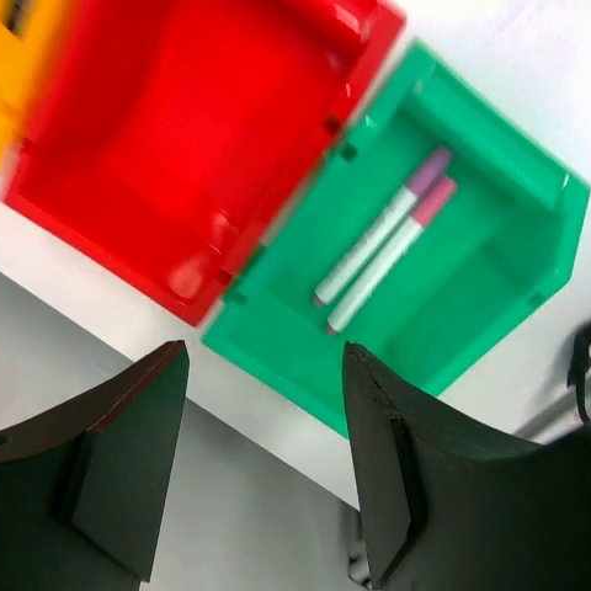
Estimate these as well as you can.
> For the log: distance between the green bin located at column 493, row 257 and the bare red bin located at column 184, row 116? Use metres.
0.198
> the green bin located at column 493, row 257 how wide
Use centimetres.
11.8
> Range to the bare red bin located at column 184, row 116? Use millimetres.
286
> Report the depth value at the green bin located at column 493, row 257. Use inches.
10.7
